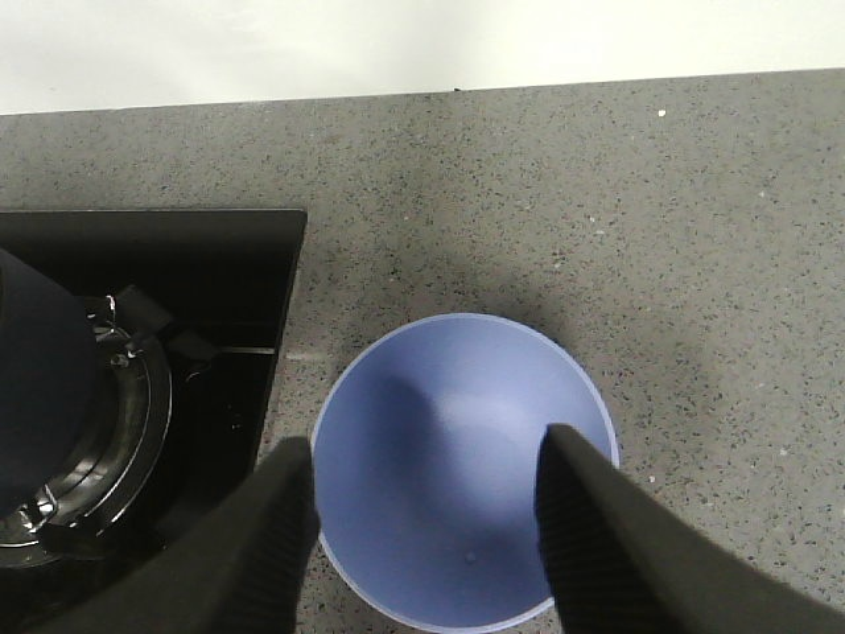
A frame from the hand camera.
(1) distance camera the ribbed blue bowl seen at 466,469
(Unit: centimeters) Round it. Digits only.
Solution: 37
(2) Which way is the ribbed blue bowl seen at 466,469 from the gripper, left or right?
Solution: right
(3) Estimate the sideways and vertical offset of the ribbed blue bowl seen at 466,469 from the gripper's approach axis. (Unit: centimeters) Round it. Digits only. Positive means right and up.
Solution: (2, -15)
